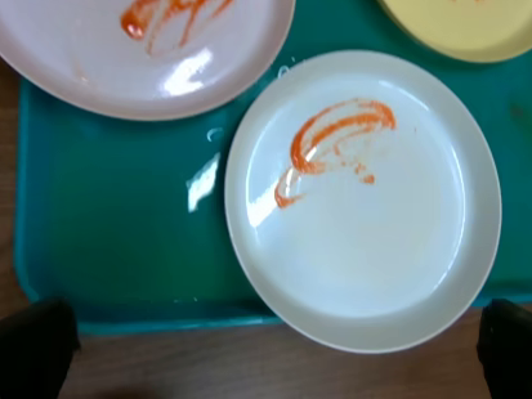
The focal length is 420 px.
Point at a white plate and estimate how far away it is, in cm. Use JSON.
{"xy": [366, 256], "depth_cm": 28.0}
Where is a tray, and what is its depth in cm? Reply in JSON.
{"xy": [125, 250], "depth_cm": 24.5}
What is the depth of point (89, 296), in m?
0.24
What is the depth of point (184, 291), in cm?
25.2
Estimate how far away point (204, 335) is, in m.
0.25
